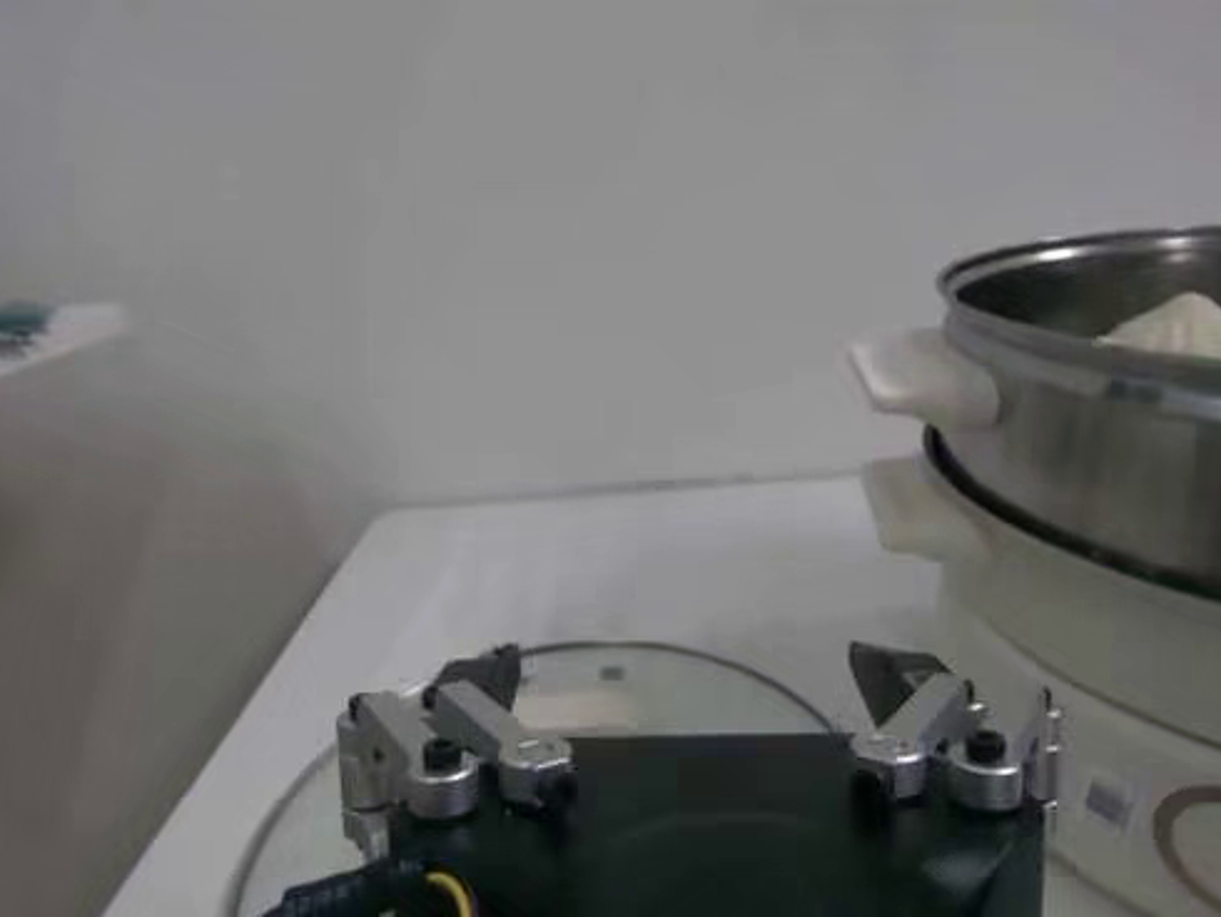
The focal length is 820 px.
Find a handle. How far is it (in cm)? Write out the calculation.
Location: (923, 380)
Edges: (860, 378), (992, 378)
Apparent size = 992 - 860 = 132 px
Real size ≈ 5.0 cm
Depth = focal length * real size / apparent size = 820 * 5.0 / 132 = 31.1 cm
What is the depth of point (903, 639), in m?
0.484
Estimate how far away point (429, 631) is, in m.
0.529
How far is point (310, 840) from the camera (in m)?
0.372
